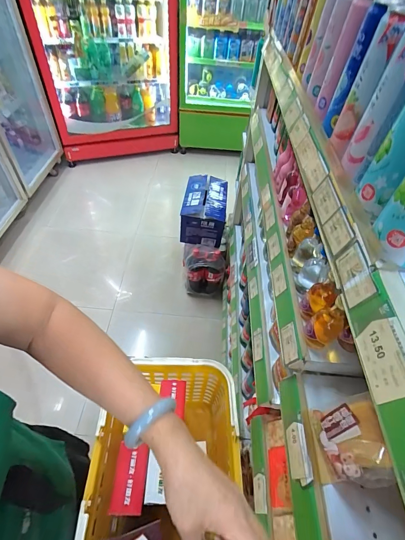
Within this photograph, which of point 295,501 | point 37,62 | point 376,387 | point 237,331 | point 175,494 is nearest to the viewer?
point 376,387

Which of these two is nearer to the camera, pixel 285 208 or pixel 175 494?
pixel 175 494

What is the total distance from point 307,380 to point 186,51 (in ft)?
8.924

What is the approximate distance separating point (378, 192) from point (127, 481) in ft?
2.078

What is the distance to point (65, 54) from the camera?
1.945 meters

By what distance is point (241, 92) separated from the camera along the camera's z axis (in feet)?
8.067

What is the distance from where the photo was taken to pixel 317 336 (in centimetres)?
40.2

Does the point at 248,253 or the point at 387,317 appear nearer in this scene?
the point at 387,317

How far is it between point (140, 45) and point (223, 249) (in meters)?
1.652

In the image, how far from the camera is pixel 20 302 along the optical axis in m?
0.316

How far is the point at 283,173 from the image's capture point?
627mm

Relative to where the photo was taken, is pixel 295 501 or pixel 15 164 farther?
pixel 15 164

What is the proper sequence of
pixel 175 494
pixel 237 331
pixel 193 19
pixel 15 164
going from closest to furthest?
pixel 175 494 → pixel 237 331 → pixel 15 164 → pixel 193 19

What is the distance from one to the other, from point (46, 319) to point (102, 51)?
233.5cm

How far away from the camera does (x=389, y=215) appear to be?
0.797 feet

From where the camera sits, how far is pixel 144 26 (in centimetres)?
200.1

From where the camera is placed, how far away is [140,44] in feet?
6.847

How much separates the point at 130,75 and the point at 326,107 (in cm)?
228.3

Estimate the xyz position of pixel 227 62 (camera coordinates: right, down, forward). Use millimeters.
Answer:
(190, -1602, 2262)

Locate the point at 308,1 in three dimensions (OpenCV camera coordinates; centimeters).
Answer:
(20.0, -50.8, 55.3)

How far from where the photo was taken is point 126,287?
2.086 meters

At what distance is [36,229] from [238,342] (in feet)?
5.731

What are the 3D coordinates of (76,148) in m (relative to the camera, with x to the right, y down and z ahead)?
(-1.002, -0.962, 2.326)
